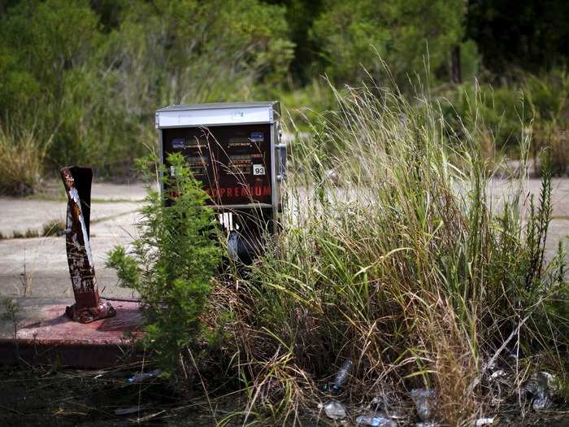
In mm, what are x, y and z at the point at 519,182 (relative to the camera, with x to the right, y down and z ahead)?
(1429, -188, 10086)

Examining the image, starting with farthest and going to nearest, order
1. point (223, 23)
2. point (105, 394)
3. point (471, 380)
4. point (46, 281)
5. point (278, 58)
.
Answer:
1. point (278, 58)
2. point (223, 23)
3. point (46, 281)
4. point (105, 394)
5. point (471, 380)

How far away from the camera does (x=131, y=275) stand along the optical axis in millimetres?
8625

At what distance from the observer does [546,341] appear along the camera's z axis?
9.49m

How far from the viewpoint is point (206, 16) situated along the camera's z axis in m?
30.2

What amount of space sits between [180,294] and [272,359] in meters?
0.80

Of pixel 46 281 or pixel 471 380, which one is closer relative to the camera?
pixel 471 380

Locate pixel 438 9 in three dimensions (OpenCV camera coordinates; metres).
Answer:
(3.18, -4.21, 34.19)

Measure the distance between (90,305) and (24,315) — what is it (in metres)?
0.55

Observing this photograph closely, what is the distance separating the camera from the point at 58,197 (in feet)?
73.7

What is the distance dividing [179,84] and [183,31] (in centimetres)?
112

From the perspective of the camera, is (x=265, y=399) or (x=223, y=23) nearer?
(x=265, y=399)

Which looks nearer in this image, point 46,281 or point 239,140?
point 239,140

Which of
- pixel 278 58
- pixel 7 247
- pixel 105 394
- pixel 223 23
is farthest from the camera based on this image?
pixel 278 58

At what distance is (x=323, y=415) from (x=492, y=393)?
0.90m

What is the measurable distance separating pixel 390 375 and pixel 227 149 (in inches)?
93.8

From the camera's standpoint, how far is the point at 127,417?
29.3 ft

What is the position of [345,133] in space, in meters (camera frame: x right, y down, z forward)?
(0.42, -0.54, 11.27)

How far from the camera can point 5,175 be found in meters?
22.7

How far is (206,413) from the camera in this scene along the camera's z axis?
8.87m

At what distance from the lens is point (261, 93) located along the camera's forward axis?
3559 cm

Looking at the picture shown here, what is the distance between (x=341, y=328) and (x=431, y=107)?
1436 millimetres

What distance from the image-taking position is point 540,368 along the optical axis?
902 cm
